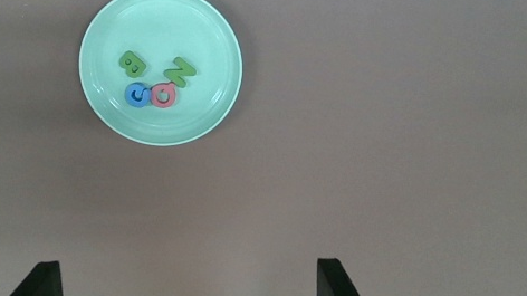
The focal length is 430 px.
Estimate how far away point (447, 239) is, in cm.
63.9
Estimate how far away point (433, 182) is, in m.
0.610
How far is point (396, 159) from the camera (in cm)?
59.7
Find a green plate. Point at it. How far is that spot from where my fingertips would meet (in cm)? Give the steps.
Where the fingertips would meet: at (189, 267), depth: about 16.4 cm
Green plate: at (162, 38), depth: about 53.4 cm
Ahead = object depth - fingertip depth = 53.4 - 16.4 = 37.0 cm
Right of the fingertips: about -5.8 cm
Down from the fingertips: about -14.8 cm
Total distance = sqrt(ahead^2 + right^2 + down^2) = sqrt(37.0^2 + (-5.8)^2 + (-14.8)^2) = 40.3 cm
